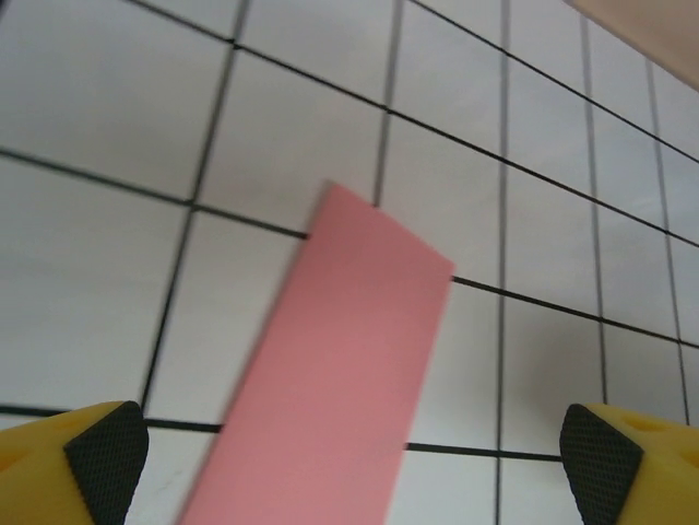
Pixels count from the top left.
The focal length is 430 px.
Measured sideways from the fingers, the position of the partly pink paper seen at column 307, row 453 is 2.1 cm to the left.
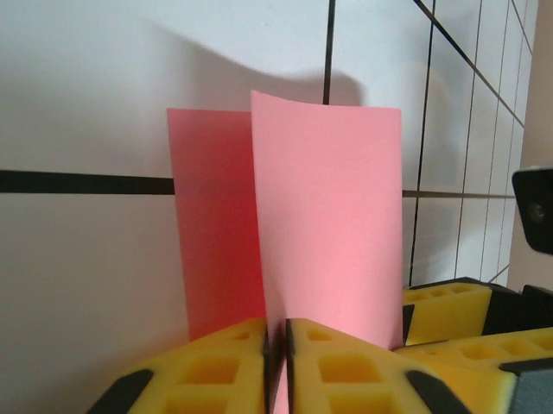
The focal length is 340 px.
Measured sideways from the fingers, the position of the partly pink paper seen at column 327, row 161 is 1.4 cm to the right.
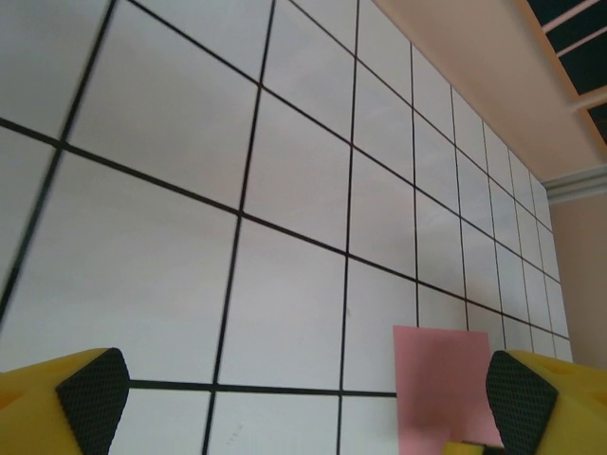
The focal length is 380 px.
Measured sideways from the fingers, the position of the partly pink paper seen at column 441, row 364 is 13.0 cm to the right.
